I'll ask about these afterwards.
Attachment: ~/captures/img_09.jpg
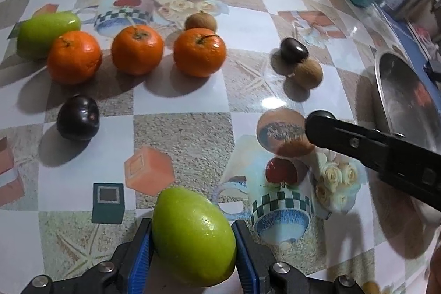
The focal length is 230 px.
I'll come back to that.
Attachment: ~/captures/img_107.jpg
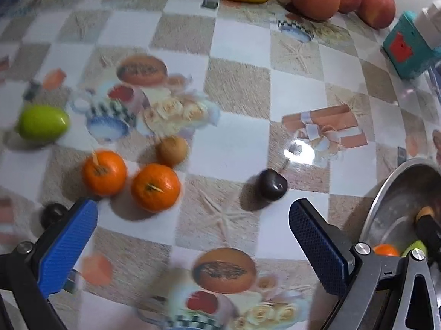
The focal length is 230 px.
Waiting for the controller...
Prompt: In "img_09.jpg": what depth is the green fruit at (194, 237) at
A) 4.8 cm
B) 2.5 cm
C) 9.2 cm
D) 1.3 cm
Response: C) 9.2 cm

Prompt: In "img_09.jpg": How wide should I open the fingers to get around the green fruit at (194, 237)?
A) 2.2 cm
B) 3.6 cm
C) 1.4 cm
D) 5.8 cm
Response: B) 3.6 cm

